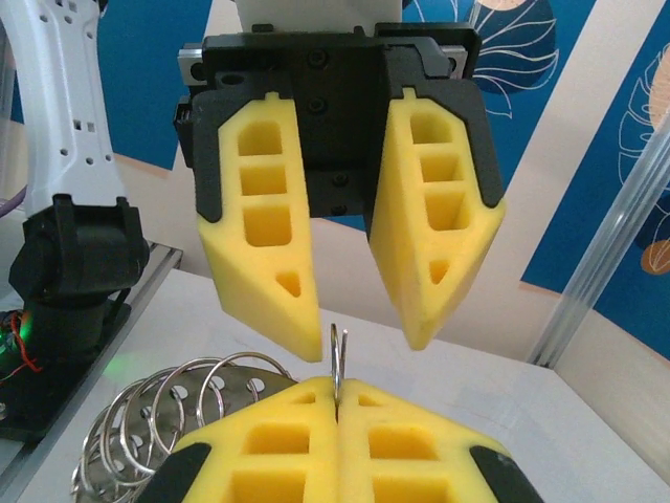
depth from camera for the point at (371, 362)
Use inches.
22.3 inches
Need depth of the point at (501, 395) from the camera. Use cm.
60.4 centimetres
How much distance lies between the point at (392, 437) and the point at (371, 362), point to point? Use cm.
51.0 centimetres
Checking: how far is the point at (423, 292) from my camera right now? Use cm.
9.2 centimetres
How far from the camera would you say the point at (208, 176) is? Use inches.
3.8 inches
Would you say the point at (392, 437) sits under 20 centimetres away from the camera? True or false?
true
